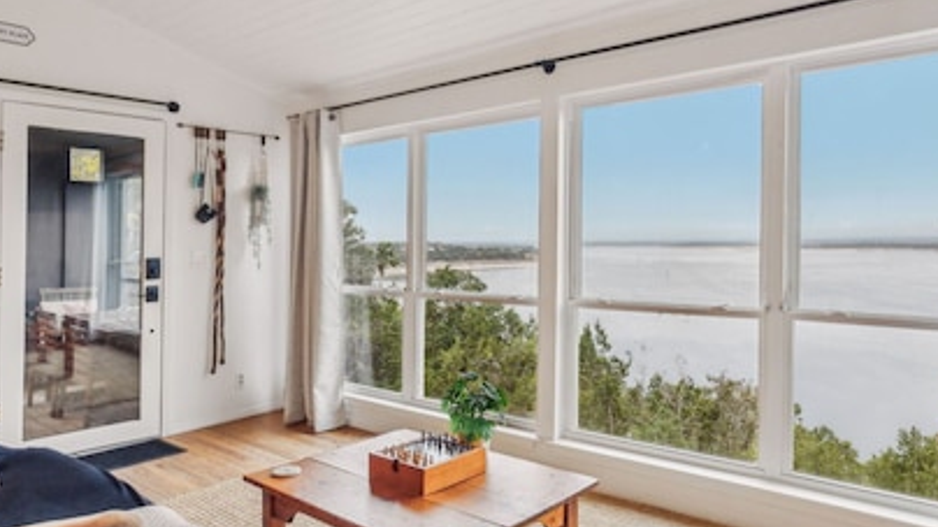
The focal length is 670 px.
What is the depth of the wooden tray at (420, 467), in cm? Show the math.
Edge pixels: (368, 484), (485, 446)
Real size ≈ 40.8 cm
Size in pixels = √((485 − 368)² + (484 − 446)²) = 123 px
Depth = focal length × real size ÷ size in pixels = 670 × 40.8 ÷ 123 = 222.2 cm
